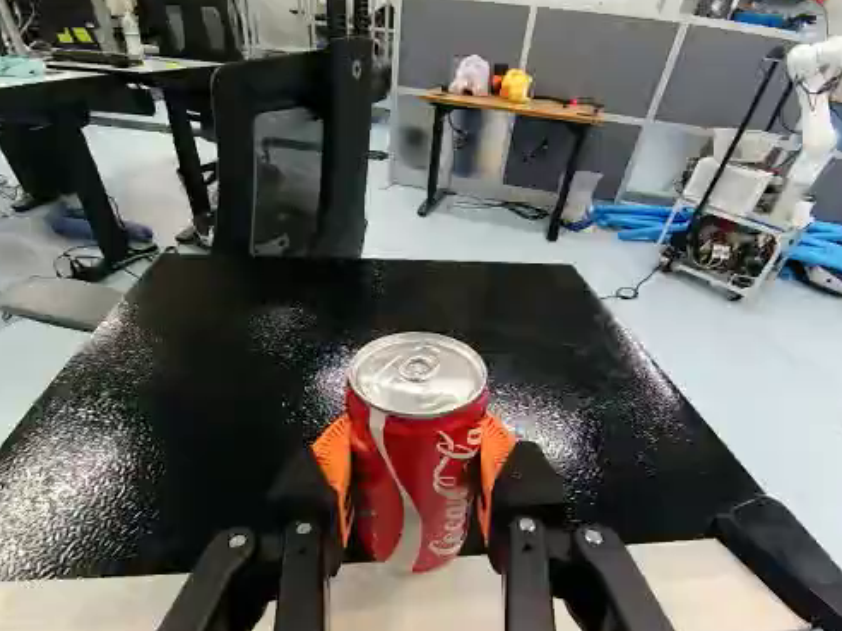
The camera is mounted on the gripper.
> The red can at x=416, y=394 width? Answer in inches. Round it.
I'd estimate 2 inches.
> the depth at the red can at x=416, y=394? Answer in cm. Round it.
Depth: 15 centimetres.
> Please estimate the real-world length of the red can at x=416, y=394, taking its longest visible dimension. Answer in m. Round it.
0.11 metres end to end.
